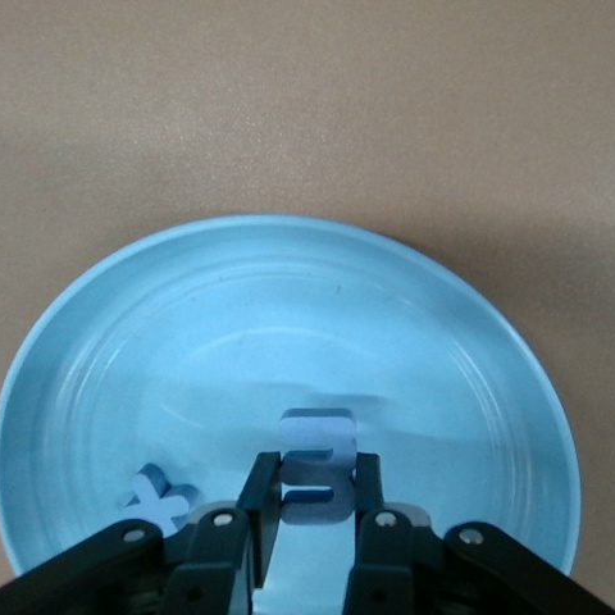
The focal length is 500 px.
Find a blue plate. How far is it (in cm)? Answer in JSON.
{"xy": [171, 359], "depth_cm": 18.1}
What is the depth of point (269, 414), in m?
0.18
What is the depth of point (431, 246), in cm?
17.3
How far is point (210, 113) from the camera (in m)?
0.17
